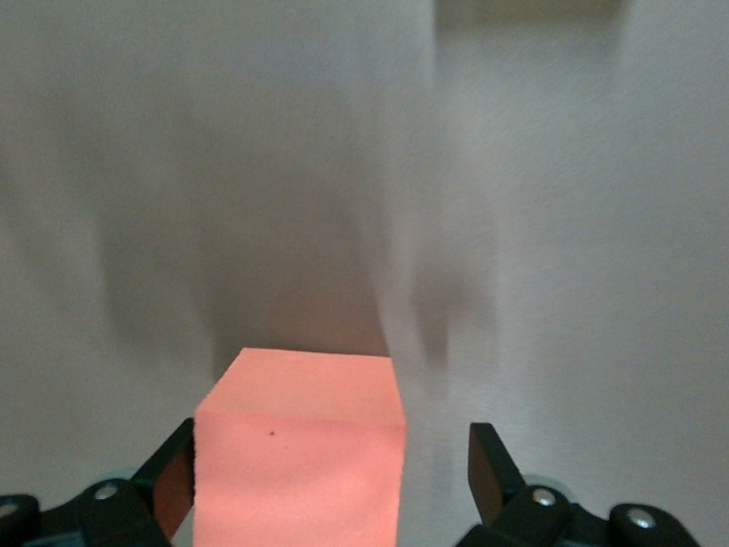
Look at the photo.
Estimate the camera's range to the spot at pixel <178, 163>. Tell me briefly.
Maybe 18.1 centimetres.
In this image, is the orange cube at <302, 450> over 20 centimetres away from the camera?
No
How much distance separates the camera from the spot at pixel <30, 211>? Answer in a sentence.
The depth is 19.2 centimetres.
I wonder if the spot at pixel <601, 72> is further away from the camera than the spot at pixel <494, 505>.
Yes
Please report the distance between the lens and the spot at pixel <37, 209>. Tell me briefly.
19.1 centimetres or so.
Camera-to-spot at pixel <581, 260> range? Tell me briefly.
Roughly 16.9 centimetres.
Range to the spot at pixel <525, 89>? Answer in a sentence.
It's roughly 16.3 centimetres from the lens.
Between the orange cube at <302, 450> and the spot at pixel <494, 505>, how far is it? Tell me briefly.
5.5 centimetres or so.
